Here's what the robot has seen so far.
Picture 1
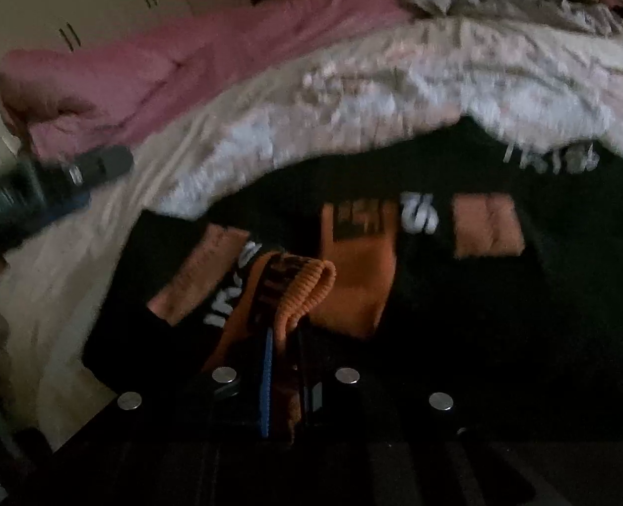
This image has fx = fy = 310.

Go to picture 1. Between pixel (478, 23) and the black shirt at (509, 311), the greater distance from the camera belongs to pixel (478, 23).
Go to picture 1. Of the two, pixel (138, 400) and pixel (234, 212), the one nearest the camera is pixel (138, 400).
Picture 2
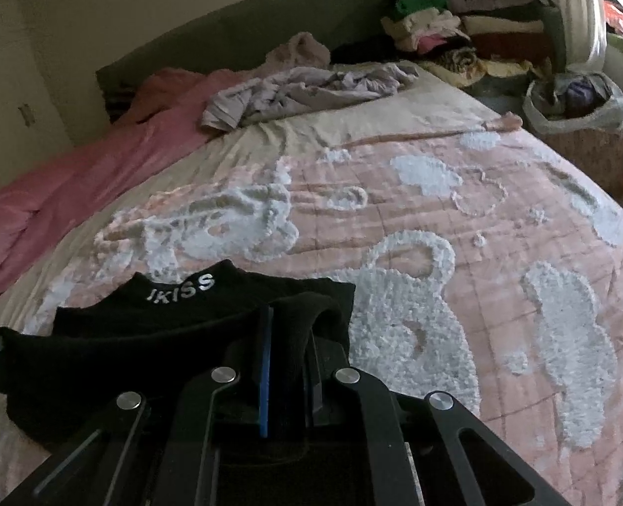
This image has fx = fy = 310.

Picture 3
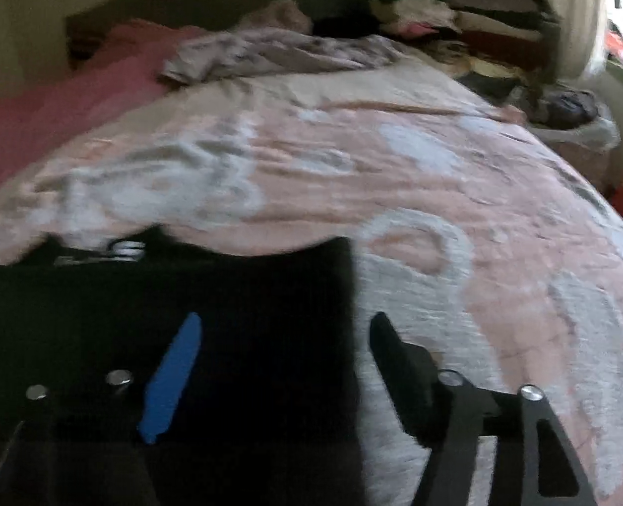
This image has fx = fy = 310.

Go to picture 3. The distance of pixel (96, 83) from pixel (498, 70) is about 164.9 centimeters.
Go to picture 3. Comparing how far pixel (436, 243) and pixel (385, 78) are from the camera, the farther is pixel (385, 78).
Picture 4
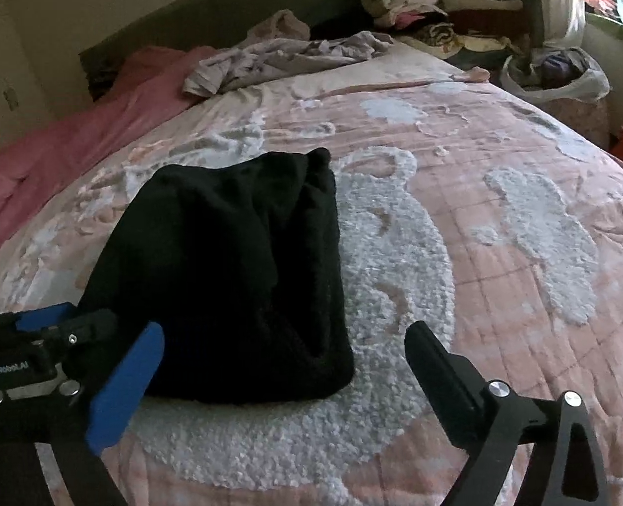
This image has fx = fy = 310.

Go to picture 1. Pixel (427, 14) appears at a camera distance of 60.1 centimeters.
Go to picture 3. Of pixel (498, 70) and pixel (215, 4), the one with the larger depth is pixel (215, 4).
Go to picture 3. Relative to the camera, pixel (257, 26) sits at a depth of 116.8 centimeters.
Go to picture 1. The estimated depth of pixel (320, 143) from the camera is 28.1 centimeters.
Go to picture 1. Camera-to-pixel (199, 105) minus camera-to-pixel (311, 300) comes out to 47.3 centimeters.
